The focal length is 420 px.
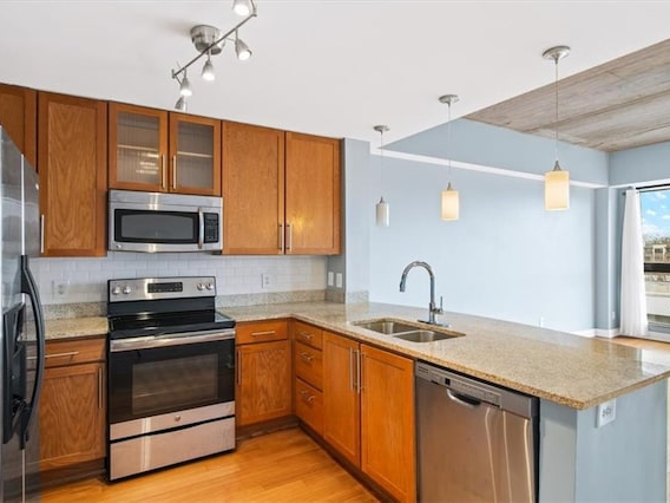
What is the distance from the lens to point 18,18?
1.81 m

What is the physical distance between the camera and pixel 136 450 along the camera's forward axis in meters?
2.61

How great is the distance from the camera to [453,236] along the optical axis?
4798 mm

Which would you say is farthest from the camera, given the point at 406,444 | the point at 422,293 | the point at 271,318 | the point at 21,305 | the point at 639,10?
the point at 422,293

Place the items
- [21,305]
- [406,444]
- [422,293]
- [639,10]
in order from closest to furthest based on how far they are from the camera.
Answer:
[21,305], [639,10], [406,444], [422,293]

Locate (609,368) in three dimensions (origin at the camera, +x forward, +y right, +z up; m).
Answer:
(1.69, 1.11, -0.47)

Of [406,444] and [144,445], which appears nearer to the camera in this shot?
[406,444]

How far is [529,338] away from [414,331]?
70cm

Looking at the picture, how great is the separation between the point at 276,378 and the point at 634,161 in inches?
236

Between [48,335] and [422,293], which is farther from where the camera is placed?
[422,293]

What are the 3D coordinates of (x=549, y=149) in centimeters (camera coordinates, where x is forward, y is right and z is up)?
(554, 282, 134)

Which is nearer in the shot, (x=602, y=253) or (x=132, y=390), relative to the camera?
(x=132, y=390)

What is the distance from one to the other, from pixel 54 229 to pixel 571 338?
123 inches

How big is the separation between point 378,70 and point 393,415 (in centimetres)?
184

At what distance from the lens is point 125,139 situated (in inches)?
115

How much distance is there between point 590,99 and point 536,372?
11.2ft

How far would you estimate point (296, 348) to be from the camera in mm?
3188

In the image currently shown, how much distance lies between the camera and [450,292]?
475cm

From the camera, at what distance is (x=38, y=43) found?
6.68 feet

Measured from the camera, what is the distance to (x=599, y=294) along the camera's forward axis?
640 centimetres

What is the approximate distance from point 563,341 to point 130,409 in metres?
2.50

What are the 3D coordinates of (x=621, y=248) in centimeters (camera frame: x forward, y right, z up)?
(643, 439, 5)

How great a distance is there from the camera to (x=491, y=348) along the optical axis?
6.63 feet
